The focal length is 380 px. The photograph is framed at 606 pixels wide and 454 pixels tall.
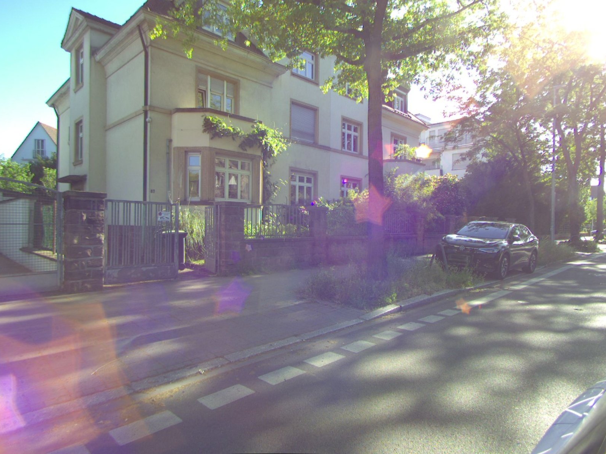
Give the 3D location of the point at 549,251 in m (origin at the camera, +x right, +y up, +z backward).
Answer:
(9.99, -0.93, -16.11)

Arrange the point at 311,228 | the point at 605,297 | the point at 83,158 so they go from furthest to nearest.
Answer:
the point at 83,158 → the point at 311,228 → the point at 605,297

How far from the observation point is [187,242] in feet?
38.3

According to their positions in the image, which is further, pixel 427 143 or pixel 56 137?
pixel 427 143

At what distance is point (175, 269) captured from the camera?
329 inches

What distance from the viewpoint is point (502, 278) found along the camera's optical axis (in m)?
11.0

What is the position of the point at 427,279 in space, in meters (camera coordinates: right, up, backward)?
(2.79, -1.13, -8.74)

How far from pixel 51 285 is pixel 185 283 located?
2.46 meters

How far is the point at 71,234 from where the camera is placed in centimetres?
656

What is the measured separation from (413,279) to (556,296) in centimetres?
294

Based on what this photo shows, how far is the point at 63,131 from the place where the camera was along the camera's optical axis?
66.5ft

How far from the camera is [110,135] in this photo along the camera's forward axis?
15210 millimetres

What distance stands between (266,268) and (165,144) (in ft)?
21.0

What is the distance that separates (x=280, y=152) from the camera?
17189mm

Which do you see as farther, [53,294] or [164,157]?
[164,157]

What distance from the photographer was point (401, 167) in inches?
926

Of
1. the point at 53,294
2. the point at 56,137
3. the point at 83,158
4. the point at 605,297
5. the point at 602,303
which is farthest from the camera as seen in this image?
the point at 56,137

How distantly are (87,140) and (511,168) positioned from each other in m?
27.2

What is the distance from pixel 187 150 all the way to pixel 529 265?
12.2 metres

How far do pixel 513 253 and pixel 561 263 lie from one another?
220 inches

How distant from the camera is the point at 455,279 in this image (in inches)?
370

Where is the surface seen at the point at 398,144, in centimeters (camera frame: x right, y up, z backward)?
(628, 531, -2549)

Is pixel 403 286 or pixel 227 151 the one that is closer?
pixel 403 286
